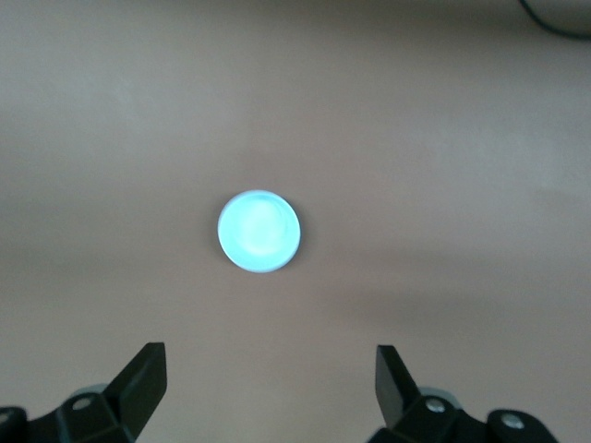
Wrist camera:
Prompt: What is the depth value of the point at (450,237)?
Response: Approx. 575 mm

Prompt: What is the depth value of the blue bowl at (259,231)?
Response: Approx. 560 mm

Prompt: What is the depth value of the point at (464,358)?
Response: Approx. 609 mm

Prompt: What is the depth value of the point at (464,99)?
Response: Approx. 539 mm

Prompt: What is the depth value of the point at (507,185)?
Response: Approx. 562 mm

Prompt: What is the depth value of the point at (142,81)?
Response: Approx. 527 mm

